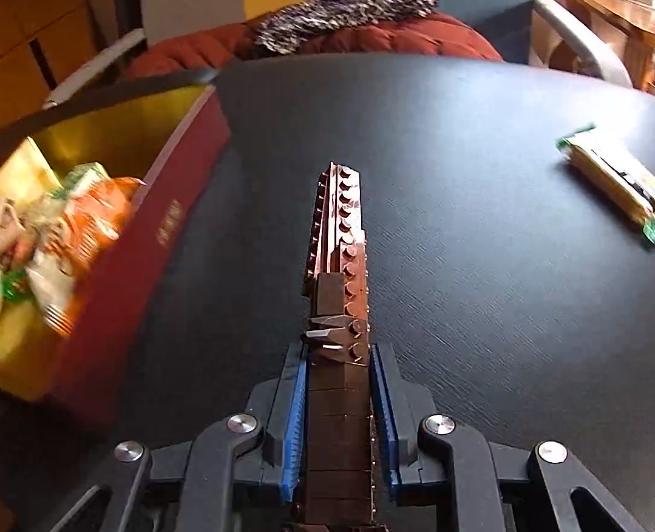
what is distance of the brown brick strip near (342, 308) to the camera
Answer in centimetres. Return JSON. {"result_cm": 11.8}
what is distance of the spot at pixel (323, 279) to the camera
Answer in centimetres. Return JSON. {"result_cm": 12.6}
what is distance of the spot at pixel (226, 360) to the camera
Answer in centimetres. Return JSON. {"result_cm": 18.5}
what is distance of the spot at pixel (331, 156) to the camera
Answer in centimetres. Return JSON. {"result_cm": 27.9}
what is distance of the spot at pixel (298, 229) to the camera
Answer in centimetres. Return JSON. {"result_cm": 23.5}
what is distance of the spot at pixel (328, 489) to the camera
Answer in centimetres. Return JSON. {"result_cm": 8.6}
